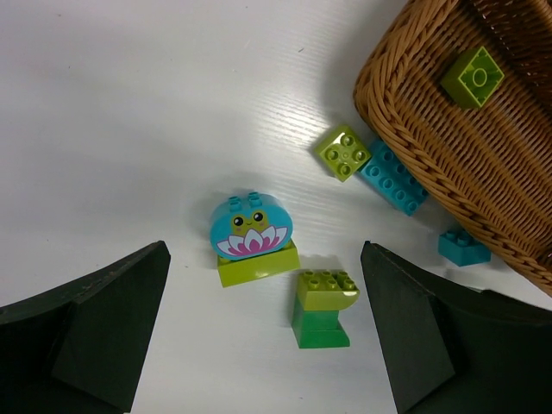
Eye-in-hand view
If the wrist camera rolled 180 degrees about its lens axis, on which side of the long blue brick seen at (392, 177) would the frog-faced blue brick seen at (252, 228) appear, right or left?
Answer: Right
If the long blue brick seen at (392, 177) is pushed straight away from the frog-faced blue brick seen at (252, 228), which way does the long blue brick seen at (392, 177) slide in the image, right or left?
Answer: Right
